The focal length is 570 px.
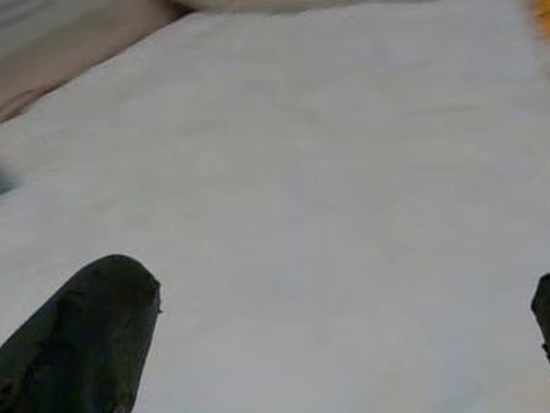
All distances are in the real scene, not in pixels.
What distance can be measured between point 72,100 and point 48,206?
336 mm

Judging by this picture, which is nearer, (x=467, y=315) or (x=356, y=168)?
(x=467, y=315)

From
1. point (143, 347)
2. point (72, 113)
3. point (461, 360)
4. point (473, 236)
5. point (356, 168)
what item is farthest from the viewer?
point (72, 113)

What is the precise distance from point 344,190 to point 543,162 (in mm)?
186

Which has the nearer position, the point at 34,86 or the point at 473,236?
the point at 473,236

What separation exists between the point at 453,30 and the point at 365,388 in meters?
0.726

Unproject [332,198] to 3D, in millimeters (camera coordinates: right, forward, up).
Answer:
(52, 527, 7)

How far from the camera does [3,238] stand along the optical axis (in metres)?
0.554

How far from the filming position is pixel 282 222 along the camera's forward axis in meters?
0.506

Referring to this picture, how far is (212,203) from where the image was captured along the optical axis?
0.553m

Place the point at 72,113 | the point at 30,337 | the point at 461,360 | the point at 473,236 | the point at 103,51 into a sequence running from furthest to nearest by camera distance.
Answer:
the point at 103,51
the point at 72,113
the point at 473,236
the point at 461,360
the point at 30,337

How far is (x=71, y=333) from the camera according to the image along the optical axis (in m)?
0.075

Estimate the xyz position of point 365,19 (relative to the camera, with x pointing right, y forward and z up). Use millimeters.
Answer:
(162, 1027, 332)

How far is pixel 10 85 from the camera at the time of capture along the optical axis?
0.900 meters

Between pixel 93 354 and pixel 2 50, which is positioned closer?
pixel 93 354

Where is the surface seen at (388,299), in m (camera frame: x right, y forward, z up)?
(0.080, 0.395, -0.066)

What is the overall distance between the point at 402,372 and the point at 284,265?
14.3 centimetres

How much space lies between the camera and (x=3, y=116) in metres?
0.862

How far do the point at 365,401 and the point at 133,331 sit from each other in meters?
0.263

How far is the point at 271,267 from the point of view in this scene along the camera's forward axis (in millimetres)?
451

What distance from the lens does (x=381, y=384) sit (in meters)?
0.333

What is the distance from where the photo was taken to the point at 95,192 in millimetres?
611

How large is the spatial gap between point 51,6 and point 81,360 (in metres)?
1.044
